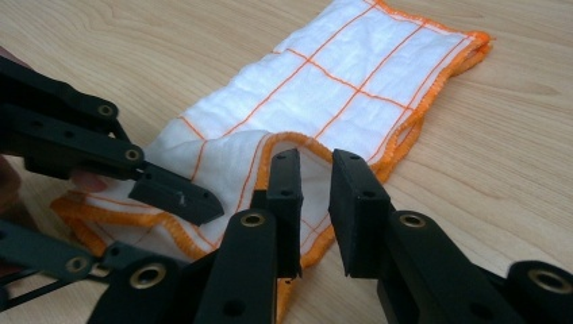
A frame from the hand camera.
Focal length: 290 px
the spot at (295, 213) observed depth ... 7.5 cm
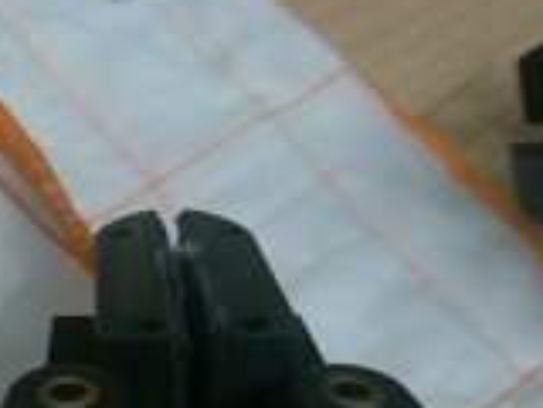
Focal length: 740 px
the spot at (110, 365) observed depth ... 7.6 cm
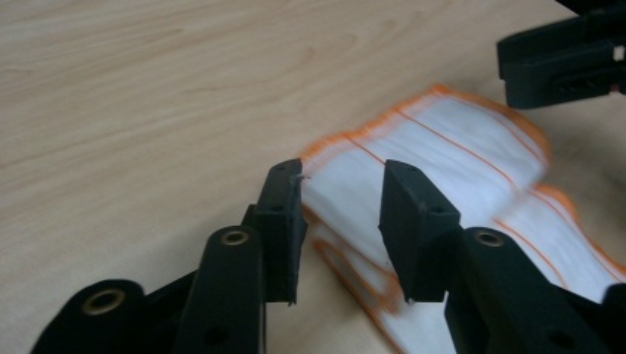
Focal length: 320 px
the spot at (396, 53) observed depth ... 25.4 cm
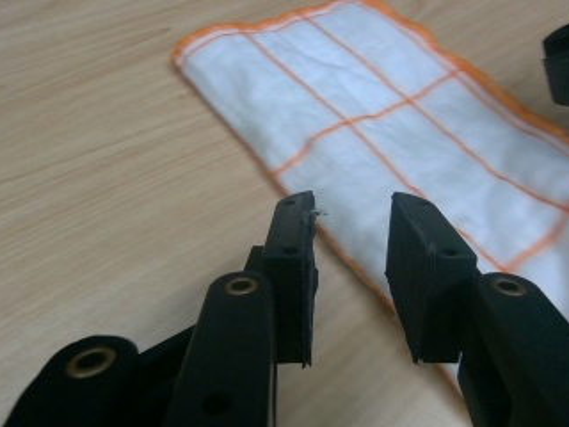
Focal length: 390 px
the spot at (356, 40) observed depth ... 21.7 cm
